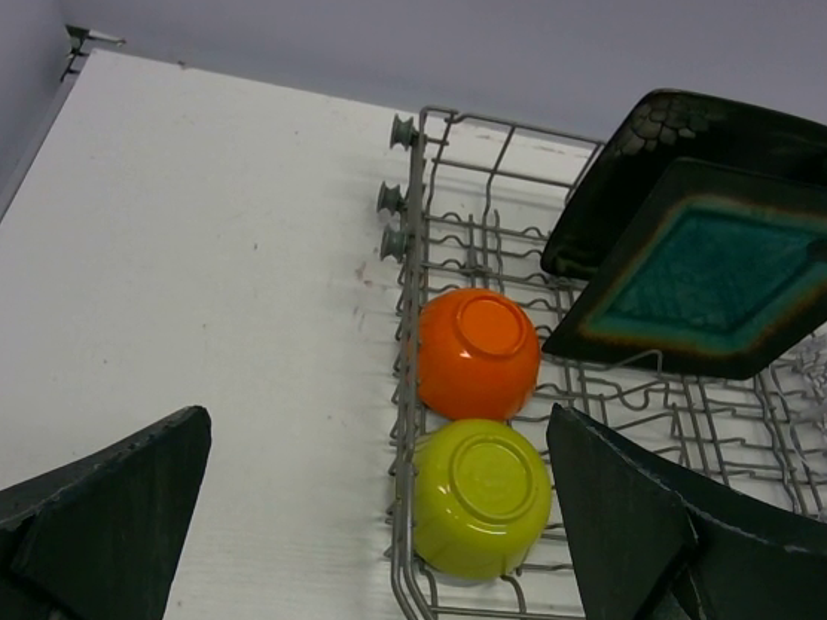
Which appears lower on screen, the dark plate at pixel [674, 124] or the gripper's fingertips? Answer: The gripper's fingertips.
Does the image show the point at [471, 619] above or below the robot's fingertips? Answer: Below.
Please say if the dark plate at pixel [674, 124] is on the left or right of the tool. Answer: Right.
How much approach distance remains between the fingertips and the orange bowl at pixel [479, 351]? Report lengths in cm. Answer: Around 20.2 centimetres.
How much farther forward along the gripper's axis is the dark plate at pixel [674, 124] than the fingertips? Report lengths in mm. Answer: Around 314 millimetres.
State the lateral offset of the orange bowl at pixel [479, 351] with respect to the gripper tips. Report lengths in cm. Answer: 6.4 centimetres to the right.
